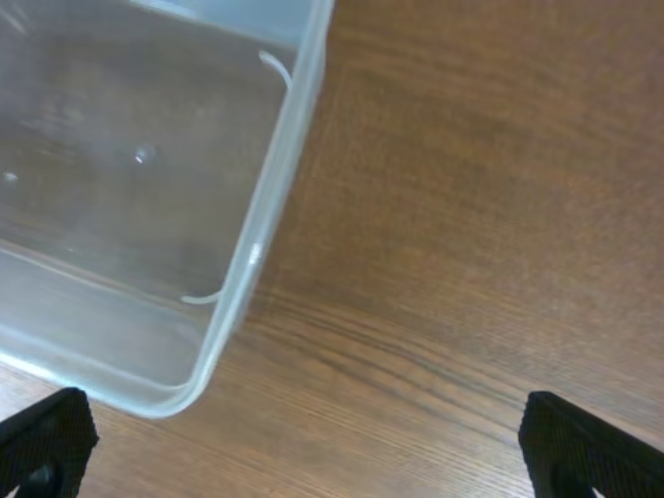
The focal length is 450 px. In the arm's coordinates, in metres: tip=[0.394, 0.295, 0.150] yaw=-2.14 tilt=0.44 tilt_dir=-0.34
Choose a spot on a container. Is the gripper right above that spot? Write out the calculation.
Container: pixel (86, 125)
Where the gripper would land: (332, 308)
Error right in the image ≈ -0.149 m
Error up in the image ≈ 0.107 m
Image right, in the arm's axes = (cos(yaw), sin(yaw)) = (cos(-2.14), sin(-2.14)) = (-0.539, -0.842)
Image up, in the arm's axes = (-sin(yaw), cos(yaw)) = (0.842, -0.539)
Move = error right × image right + error up × image up = -0.149 × (-0.539, -0.842) + 0.107 × (0.842, -0.539) = (0.170, 0.068) m
New position = tip + move = (0.394, 0.295) + (0.170, 0.068) = (0.564, 0.363) m
Length of the move = √(0.170² + 0.068²) = 0.183 m
Lined up (within 0.02 m)? 0.183 ≥ 0.02, so no
